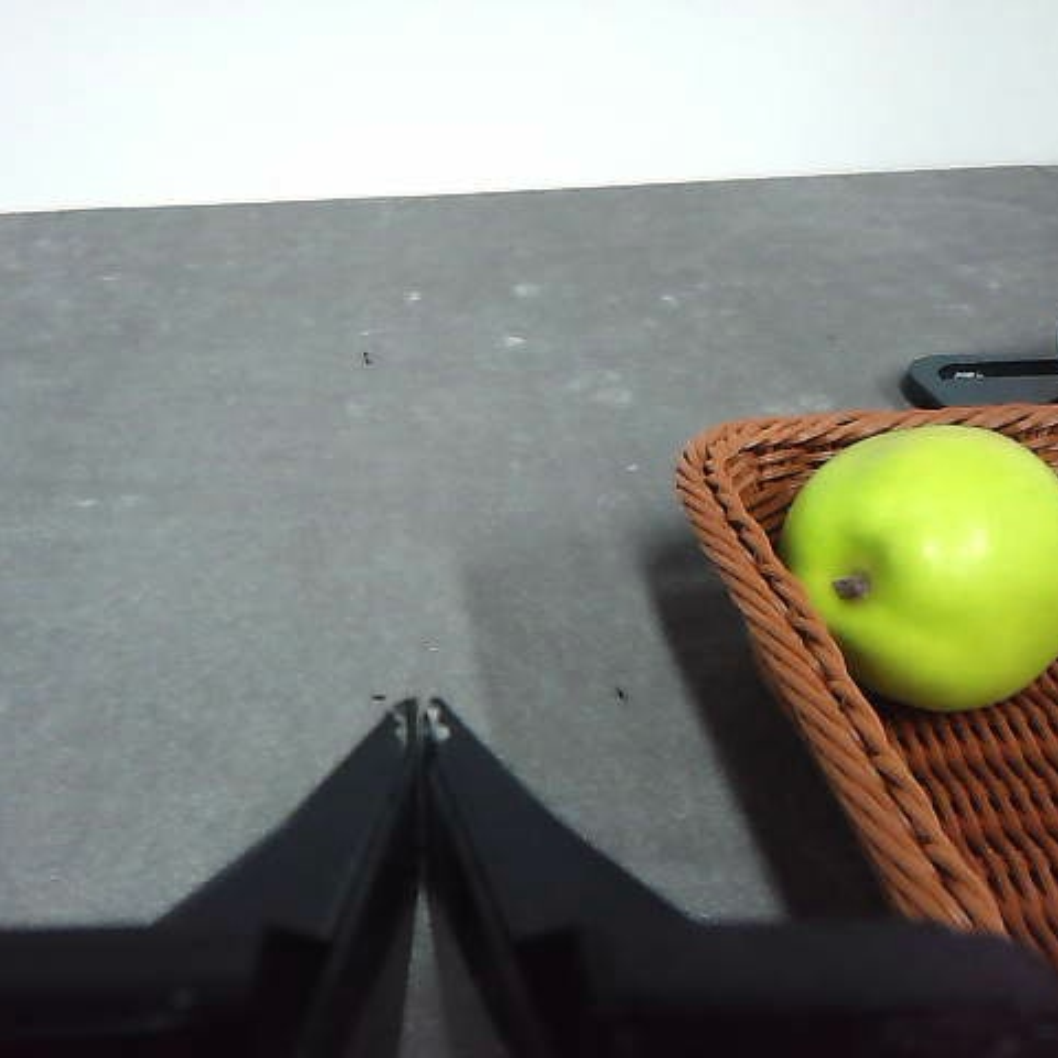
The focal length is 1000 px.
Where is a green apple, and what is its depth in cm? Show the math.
Location: (940, 549)
Opposite edges: (874, 437), (1023, 687)
Apparent size = √((1023 − 874)² + (687 − 437)²) = 291 px
True size ≈ 7.1 cm
Depth = focal length × true size ÷ apparent size = 1000 × 7.1 ÷ 291 = 24.4 cm
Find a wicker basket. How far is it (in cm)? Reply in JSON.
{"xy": [979, 810], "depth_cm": 24.8}
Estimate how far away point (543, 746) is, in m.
0.287
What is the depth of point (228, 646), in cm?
32.7
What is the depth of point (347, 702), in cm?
30.4
